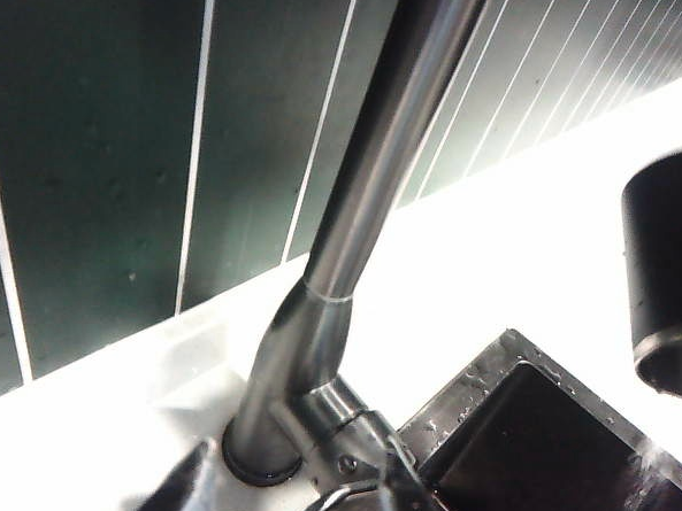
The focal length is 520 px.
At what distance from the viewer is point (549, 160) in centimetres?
68.6

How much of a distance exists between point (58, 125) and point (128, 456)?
0.19m

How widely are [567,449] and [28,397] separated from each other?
1.228 ft

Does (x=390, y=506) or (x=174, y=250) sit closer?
(x=390, y=506)

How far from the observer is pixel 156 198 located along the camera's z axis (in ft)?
0.73

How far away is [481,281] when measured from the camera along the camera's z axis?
19.26 inches

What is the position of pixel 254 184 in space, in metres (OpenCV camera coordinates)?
(-0.044, -0.036, 0.265)

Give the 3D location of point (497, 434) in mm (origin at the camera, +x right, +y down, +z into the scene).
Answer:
(135, 155, 452)

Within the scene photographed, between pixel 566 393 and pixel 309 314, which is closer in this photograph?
pixel 309 314

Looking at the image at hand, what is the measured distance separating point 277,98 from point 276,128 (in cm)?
1.7

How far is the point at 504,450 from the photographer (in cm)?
45.2

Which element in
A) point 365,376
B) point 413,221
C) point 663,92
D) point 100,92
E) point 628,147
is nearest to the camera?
point 100,92

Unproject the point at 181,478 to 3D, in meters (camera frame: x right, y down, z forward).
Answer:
(-0.025, 0.035, 0.084)

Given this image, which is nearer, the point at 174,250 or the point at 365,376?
the point at 174,250

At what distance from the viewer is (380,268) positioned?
462 mm

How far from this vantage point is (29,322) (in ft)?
0.71

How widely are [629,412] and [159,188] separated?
15.53 inches

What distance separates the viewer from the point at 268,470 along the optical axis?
28.5 centimetres

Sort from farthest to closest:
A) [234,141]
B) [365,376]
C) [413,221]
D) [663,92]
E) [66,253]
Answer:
[663,92] > [413,221] > [365,376] > [234,141] > [66,253]

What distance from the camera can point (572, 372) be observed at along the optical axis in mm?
431

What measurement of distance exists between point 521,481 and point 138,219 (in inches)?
15.45

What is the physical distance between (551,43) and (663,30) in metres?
0.37

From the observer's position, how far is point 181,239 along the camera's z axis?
0.824 feet
